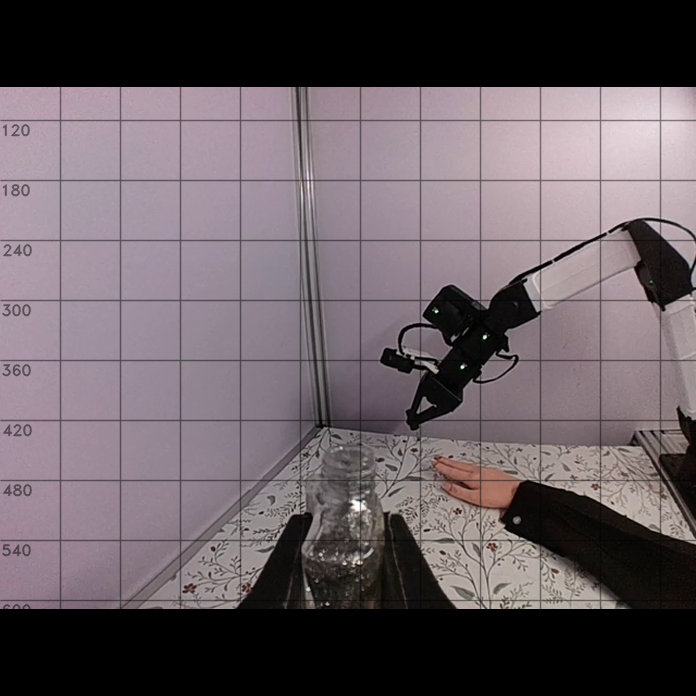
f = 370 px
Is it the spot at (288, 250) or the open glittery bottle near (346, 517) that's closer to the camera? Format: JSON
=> {"estimate": "open glittery bottle near (346, 517)"}
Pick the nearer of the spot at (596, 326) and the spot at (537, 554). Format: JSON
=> {"estimate": "spot at (537, 554)"}
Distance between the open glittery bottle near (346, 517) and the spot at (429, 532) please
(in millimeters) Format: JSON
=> {"estimate_mm": 464}
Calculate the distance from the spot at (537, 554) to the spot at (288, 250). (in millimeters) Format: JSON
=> {"estimate_mm": 685}
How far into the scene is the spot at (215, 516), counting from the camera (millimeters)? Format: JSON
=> {"estimate_mm": 530}
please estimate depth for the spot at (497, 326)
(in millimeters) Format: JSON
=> {"estimate_mm": 499}
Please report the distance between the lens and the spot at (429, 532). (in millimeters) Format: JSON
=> {"estimate_mm": 464}
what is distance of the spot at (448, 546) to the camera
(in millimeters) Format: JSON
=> {"estimate_mm": 432}
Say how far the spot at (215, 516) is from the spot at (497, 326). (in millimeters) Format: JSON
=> {"estimate_mm": 523}
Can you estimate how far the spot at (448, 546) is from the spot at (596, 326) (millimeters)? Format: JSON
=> {"estimate_mm": 510}
